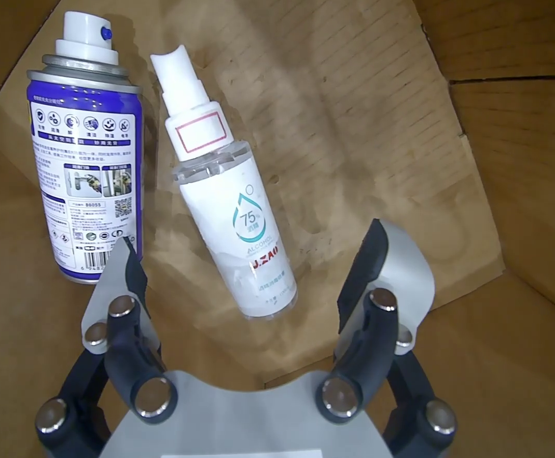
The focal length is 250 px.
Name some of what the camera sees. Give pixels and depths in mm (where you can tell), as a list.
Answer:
- clear alcohol spray bottle (229, 211)
- blue spray can (83, 175): 95 mm

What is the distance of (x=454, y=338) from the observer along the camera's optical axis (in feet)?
0.589

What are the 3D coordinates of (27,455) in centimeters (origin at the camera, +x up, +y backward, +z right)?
(-8.4, -8.2, -9.2)

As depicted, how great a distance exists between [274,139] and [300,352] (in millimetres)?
170

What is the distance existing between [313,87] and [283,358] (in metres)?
0.201

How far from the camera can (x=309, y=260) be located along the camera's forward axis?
0.172 metres

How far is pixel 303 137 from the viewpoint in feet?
0.437

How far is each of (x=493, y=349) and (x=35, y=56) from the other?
0.308m

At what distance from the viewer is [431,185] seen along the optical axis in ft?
0.496

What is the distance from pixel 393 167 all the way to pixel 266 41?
0.094m

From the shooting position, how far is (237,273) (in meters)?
0.127

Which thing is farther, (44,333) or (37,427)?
(44,333)

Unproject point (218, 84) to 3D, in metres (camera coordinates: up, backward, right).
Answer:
(0.071, -0.118, -0.030)

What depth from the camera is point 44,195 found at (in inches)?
3.87

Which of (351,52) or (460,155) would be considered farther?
(460,155)

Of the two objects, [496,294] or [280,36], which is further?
[496,294]

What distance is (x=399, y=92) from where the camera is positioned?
0.411 ft

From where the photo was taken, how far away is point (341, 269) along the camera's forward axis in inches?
6.96
